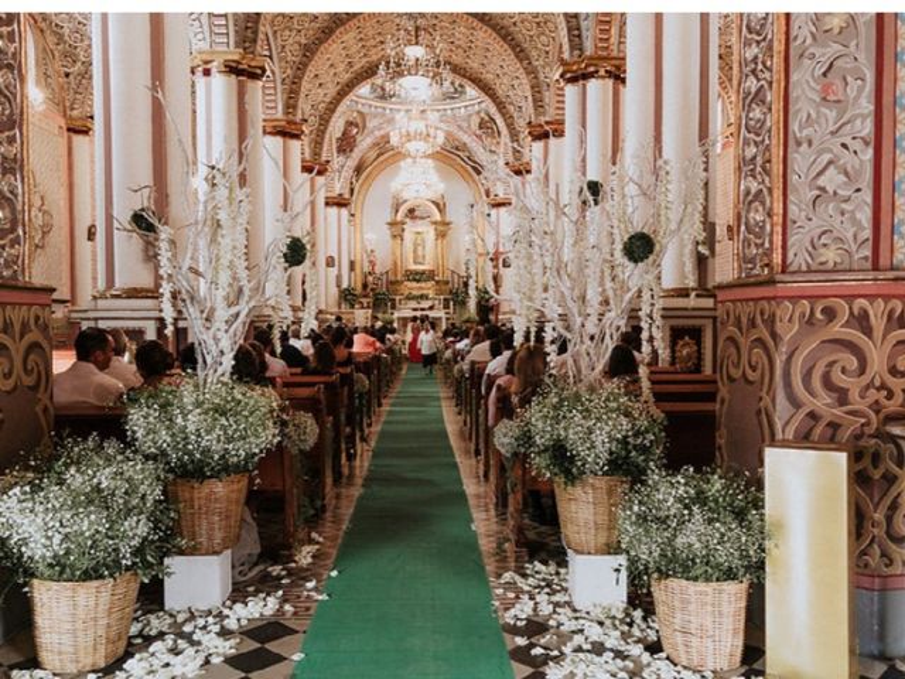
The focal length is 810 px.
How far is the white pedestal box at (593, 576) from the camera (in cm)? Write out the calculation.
Edge pixels: (567, 580), (628, 580)
Real size: about 30.0 cm
Size in the image = 628 - 567 = 61 px
Depth = focal length * real size / size in the image = 810 * 30.0 / 61 = 398.4 cm
